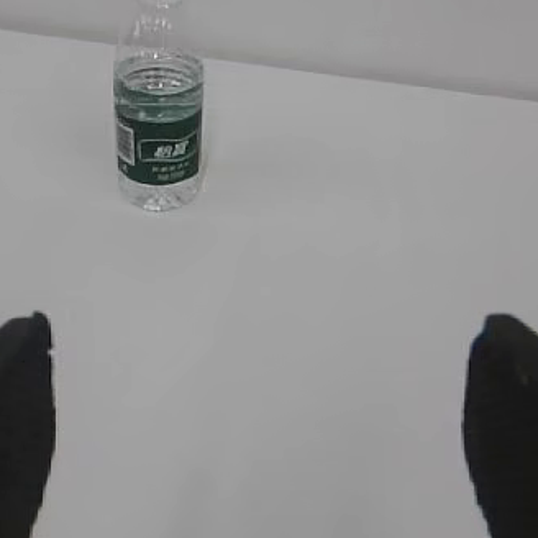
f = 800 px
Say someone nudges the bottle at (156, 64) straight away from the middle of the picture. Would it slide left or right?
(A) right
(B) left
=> B
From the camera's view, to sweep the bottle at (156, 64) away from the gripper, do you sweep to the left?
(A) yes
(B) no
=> A
